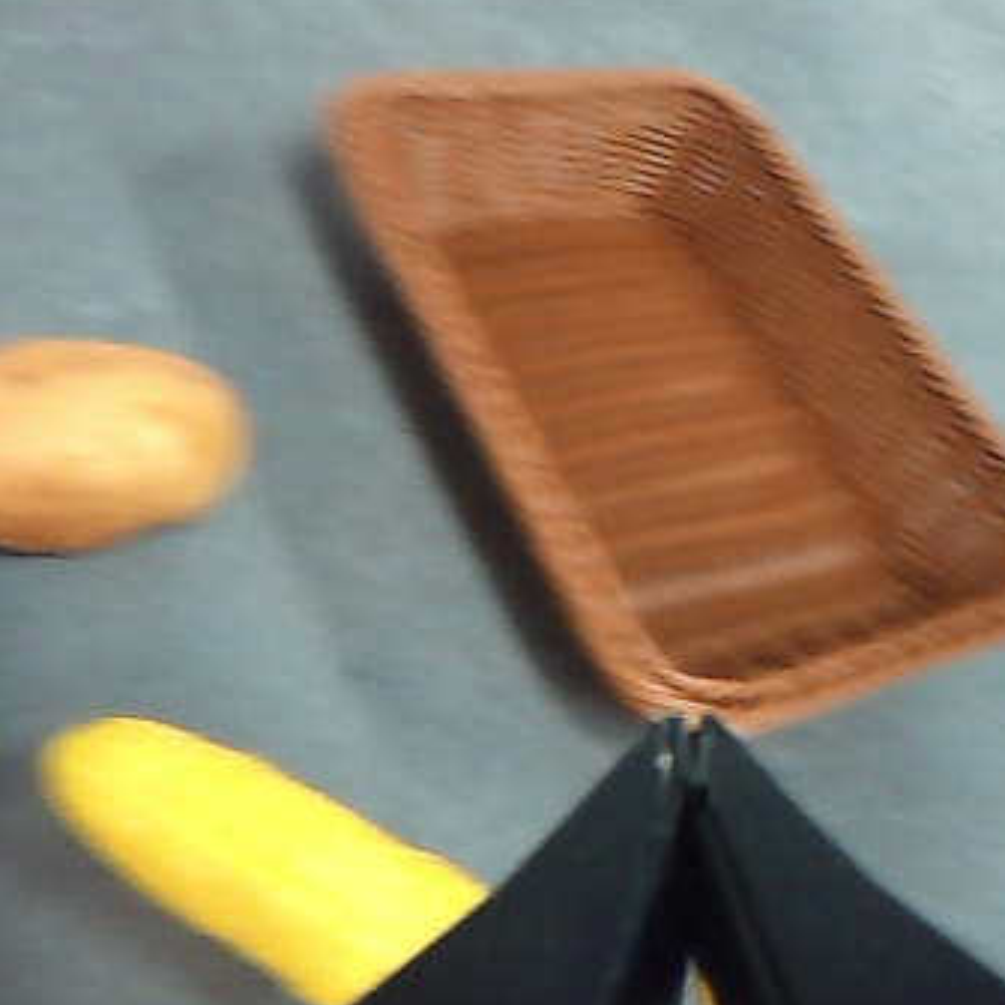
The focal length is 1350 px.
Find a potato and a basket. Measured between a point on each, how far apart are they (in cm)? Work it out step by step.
Potato: pixel (43, 447), depth ≈ 37.7 cm
Basket: pixel (773, 512), depth ≈ 52.4 cm
Gap in the image plane ≈ 21.2 cm
Depth gap = 52.4 − 37.7 = 14.7 cm
Straight-line distance = √(gap in the image plane² + depth gap²) = √(21.2² + 14.7²) = 25.8 cm
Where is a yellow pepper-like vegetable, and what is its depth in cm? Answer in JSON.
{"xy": [267, 865], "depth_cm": 33.4}
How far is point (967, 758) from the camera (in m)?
0.488
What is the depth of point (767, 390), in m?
0.568
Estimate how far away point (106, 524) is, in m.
0.397
